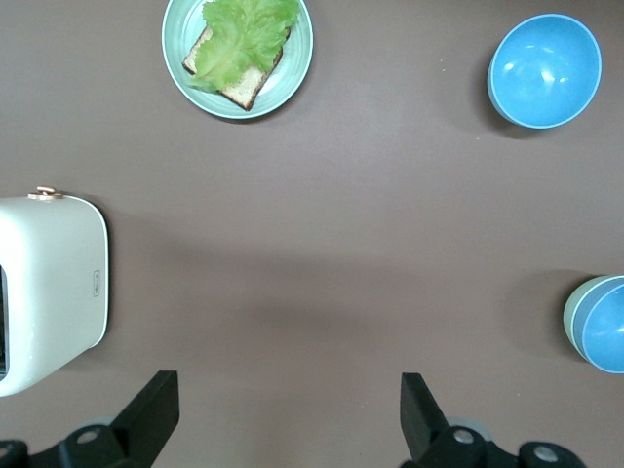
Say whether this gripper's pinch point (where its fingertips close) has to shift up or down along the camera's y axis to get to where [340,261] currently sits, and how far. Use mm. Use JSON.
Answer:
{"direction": "up", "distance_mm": 28}

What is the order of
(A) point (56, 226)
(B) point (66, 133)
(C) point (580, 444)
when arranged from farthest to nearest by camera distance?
1. (C) point (580, 444)
2. (B) point (66, 133)
3. (A) point (56, 226)

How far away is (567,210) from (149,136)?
61.0 cm

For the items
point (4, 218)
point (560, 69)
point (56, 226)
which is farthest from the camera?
point (560, 69)

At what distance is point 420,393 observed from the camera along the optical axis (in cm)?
12.9

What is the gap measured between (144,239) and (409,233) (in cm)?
39.1

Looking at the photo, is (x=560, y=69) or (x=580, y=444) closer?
(x=560, y=69)

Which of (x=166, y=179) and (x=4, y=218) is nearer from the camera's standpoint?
(x=4, y=218)

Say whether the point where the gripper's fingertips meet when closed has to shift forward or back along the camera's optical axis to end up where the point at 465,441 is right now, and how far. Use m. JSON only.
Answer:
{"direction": "back", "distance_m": 0.063}

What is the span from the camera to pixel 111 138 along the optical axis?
54.0 centimetres

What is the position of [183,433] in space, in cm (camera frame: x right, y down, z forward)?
(-21.3, 31.7, 60.9)

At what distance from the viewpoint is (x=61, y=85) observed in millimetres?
530

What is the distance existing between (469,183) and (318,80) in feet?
0.845

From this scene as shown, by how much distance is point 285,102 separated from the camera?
0.526m

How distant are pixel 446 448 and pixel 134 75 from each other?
58.8 cm

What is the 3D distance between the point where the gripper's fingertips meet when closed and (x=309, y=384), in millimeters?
456

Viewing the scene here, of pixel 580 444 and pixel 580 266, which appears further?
pixel 580 444

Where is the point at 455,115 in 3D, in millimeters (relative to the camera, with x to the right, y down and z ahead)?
(196, -171, 523)

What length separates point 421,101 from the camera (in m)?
0.522

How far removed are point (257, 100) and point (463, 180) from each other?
30.9cm

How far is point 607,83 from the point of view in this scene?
1.680 feet

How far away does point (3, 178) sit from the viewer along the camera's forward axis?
553 mm

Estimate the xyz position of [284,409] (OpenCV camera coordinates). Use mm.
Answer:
(-49, 272, 597)

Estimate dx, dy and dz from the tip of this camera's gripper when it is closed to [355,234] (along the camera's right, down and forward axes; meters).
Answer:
(0.069, -0.068, 0.385)

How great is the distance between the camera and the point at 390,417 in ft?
1.950

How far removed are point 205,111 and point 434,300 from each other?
0.431m

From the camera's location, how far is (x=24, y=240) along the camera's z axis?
405 mm
